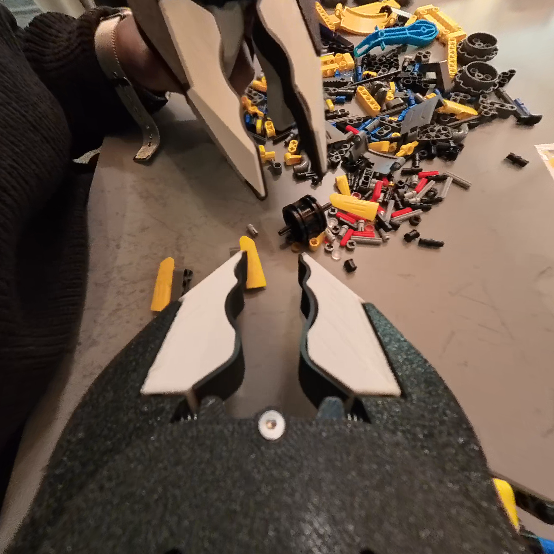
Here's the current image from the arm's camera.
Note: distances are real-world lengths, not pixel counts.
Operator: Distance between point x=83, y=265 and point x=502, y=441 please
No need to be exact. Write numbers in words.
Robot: thirty-one centimetres
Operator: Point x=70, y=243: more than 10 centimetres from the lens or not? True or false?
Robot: true
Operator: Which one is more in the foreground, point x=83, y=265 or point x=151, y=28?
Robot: point x=151, y=28
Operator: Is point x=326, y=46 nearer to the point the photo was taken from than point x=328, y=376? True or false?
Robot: false
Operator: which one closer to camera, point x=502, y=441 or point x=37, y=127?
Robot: point x=502, y=441
